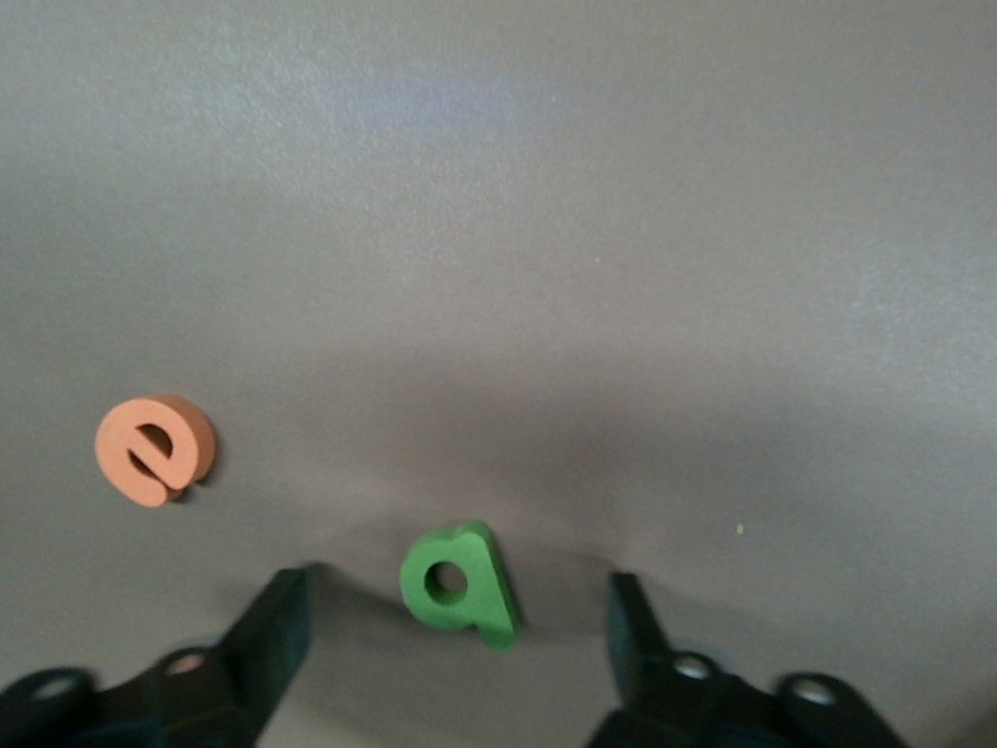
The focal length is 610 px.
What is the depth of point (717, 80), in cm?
13.4
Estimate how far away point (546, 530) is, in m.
0.151
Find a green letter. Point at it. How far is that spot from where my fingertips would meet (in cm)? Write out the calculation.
Where the fingertips would meet: at (462, 595), depth ≈ 16.4 cm
Green letter: at (483, 606), depth ≈ 14.8 cm
Forward = object depth - fingertip depth = 14.8 - 16.4 = -1.6 cm
Right of the fingertips ≈ 0.6 cm
Down from the fingertips ≈ -0.3 cm
Distance = sqrt(forward^2 + right^2 + down^2) = sqrt((-1.6)^2 + 0.6^2 + (-0.3)^2) = 1.7 cm
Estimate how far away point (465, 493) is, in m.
0.150
